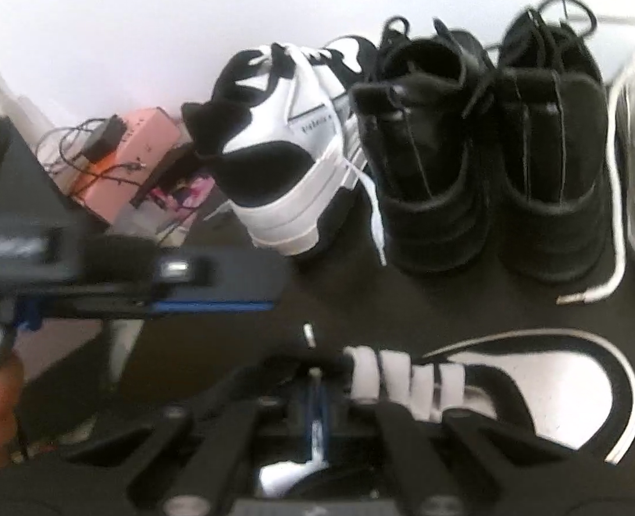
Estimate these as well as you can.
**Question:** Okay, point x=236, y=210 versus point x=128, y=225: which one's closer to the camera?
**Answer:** point x=236, y=210

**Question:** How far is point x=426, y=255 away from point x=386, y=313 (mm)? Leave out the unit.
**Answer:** 49

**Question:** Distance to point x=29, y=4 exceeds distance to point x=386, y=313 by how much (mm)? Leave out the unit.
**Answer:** 178

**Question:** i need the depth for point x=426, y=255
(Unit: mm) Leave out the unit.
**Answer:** 295

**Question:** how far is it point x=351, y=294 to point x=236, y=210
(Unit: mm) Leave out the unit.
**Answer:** 110

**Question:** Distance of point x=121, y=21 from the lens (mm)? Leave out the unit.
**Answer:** 482

